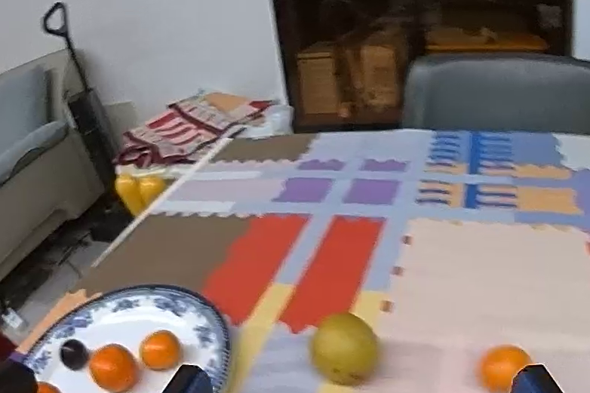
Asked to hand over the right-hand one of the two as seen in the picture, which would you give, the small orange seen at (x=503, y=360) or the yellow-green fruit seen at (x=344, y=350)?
the small orange
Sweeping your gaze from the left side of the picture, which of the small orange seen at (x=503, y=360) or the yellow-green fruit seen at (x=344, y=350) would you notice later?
the small orange
